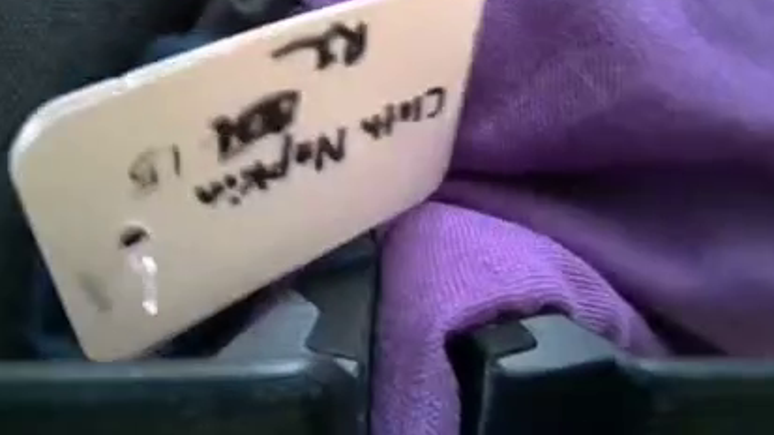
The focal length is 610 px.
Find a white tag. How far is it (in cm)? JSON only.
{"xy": [207, 167], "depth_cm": 6.5}
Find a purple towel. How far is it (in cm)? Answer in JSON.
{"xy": [683, 188], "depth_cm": 8.7}
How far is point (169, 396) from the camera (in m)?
0.035
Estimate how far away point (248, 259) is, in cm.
7.4
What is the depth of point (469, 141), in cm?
8.8
